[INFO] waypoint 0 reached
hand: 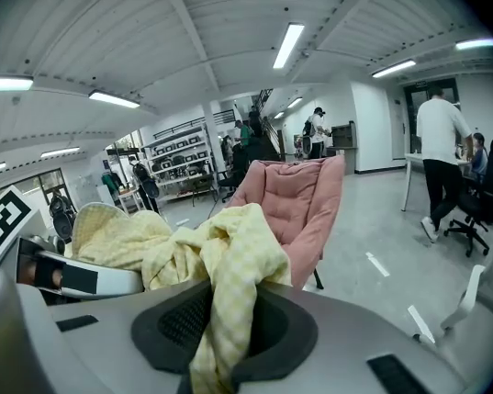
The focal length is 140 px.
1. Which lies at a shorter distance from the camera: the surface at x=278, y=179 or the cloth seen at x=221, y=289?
cloth seen at x=221, y=289
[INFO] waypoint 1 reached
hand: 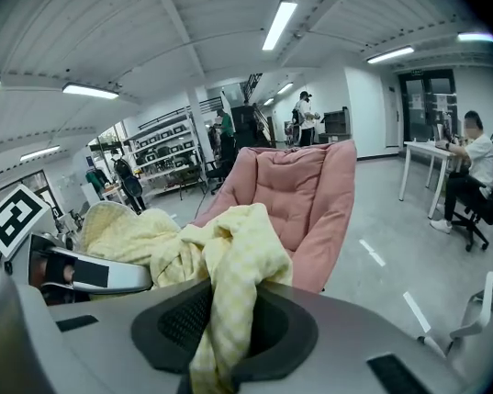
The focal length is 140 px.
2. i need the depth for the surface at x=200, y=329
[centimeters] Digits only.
6.8
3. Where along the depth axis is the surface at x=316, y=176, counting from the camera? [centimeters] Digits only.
61.2
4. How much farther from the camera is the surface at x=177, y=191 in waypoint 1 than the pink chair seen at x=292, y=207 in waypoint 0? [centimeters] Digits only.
260.1
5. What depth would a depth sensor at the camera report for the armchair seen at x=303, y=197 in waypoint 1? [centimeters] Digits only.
63.5
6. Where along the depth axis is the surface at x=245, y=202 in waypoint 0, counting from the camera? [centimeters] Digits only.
93.9
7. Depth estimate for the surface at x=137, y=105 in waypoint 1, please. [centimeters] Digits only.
276.9
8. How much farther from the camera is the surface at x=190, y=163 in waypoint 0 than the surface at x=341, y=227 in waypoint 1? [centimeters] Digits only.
312.5
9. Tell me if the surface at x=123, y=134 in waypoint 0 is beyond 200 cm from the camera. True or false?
true
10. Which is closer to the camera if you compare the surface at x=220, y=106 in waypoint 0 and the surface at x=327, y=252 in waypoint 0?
surface at x=327, y=252 in waypoint 0
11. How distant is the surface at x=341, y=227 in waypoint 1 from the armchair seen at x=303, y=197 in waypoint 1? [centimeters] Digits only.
27.0
